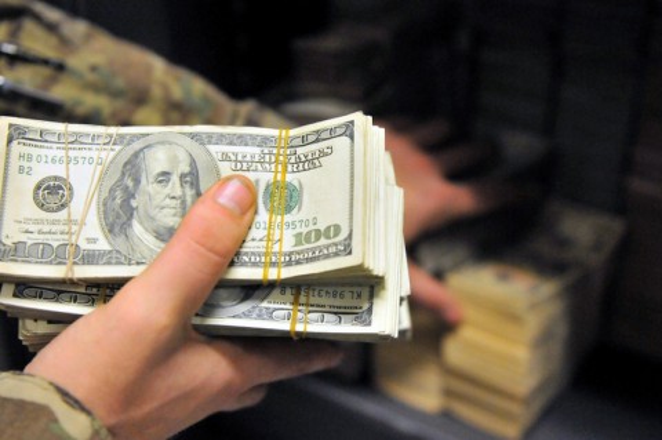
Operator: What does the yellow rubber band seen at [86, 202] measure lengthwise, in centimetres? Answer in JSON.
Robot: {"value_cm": 6.8}
